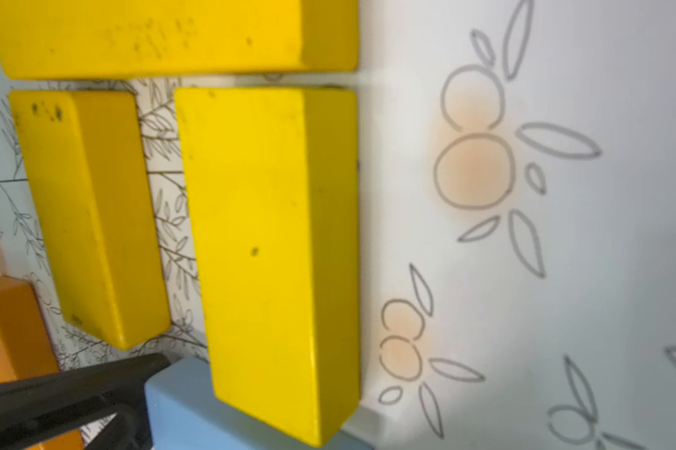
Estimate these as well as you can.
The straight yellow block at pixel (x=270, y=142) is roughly 31 millimeters across.
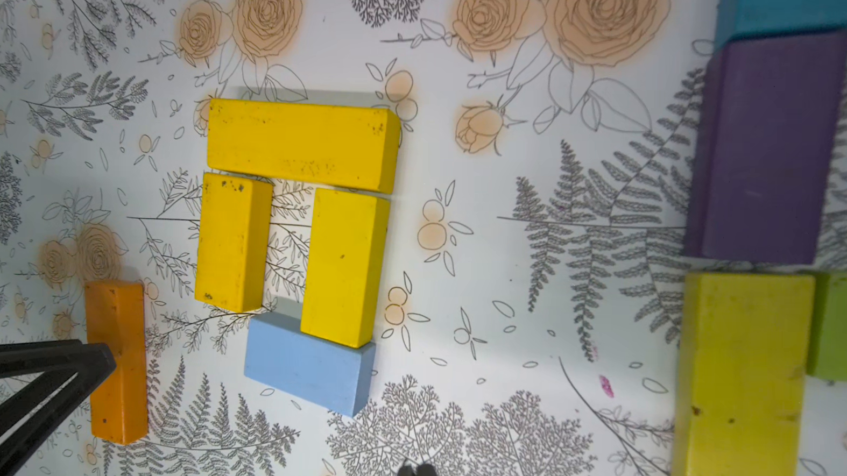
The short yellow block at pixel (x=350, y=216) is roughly 32 millimeters across.
